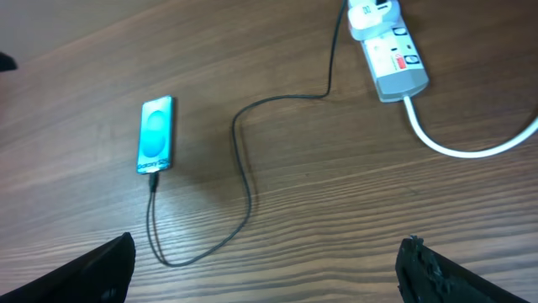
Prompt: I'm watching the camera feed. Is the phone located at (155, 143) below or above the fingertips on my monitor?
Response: Above.

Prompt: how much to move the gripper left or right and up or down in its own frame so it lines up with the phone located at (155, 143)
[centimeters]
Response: Left: 20 cm, down: 12 cm.

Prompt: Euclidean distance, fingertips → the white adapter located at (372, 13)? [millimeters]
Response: ~408 mm.

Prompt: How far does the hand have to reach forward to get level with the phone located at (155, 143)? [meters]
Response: ~0.38 m.

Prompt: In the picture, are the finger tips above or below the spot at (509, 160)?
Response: Below.

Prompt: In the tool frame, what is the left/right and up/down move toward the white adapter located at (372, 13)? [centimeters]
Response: Right: 15 cm, up: 9 cm.

